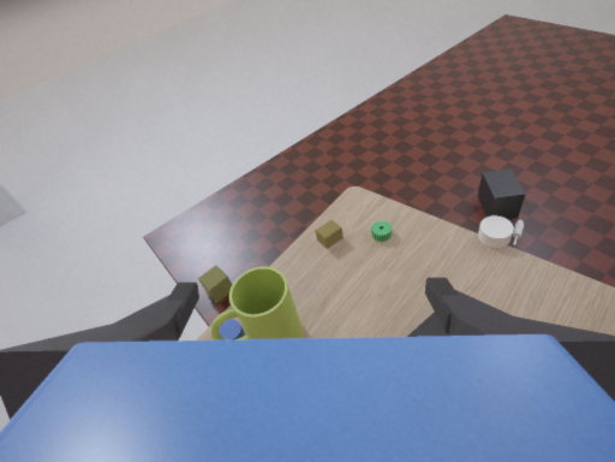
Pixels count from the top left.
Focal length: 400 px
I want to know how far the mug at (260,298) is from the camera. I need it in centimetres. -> 49.7 cm
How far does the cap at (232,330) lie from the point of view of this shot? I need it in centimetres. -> 50.8 cm
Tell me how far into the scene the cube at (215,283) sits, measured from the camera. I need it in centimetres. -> 54.6 cm
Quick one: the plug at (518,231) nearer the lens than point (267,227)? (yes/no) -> yes
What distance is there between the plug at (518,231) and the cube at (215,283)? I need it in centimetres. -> 42.3 cm
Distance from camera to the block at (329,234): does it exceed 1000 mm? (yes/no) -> no
